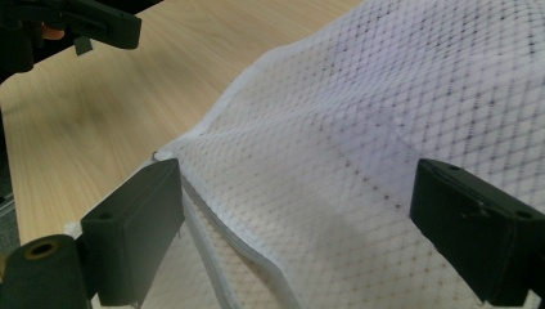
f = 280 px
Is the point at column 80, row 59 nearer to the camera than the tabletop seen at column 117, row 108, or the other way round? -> tabletop seen at column 117, row 108
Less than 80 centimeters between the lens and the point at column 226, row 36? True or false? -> True.
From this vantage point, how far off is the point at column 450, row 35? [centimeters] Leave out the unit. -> 17.7
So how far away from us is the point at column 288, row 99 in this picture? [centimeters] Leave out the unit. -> 21.5
